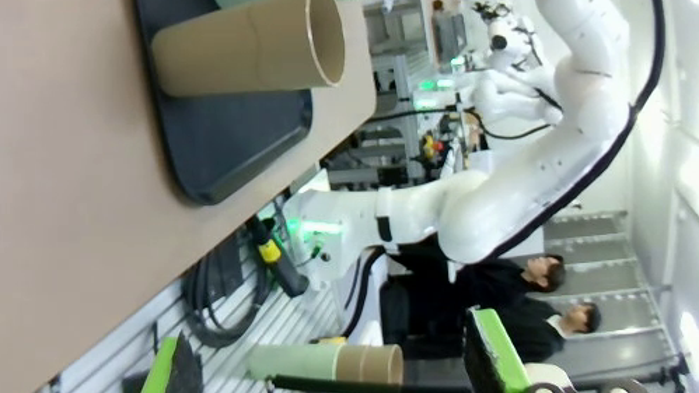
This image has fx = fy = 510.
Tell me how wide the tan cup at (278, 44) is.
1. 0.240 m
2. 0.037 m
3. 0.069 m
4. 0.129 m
3
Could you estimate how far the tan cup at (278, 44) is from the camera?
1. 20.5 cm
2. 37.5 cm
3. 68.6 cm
2
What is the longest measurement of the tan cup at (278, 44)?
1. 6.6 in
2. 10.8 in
1
